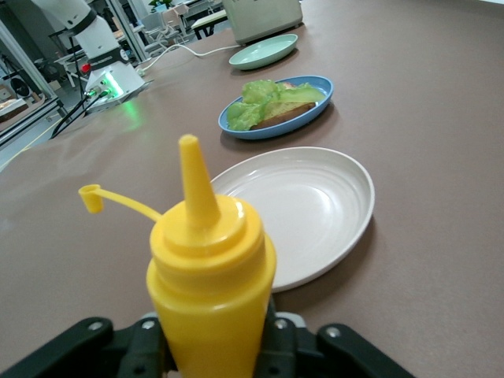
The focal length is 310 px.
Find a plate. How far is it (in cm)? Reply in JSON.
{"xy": [312, 113], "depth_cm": 43.9}
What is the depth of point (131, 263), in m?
0.342
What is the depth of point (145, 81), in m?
1.176
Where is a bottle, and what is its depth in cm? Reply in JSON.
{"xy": [209, 276], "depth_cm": 8.6}
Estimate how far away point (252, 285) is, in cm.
9.4
